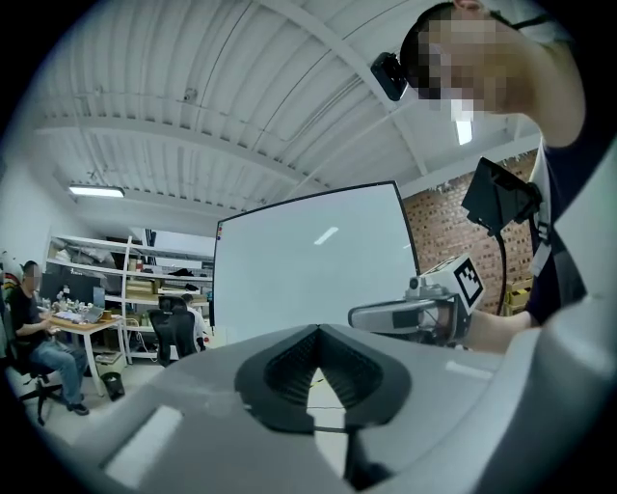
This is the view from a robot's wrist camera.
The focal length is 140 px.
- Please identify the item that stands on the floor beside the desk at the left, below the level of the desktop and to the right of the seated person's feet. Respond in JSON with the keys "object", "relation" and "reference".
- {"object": "black waste bin", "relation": "next to", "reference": "desk"}
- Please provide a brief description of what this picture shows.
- The picture is a fisheye view from a gripper with dark jaws in a workshop or office, showing a large whiteboard, shelving, a person seated at a desk on the left, and a person with a pixelated face and head-mounted device leaning in on the right.
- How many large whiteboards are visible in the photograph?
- One whiteboard
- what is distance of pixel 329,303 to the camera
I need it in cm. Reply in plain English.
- The distance between the lens and pixel 329,303 is 63.4 cm.
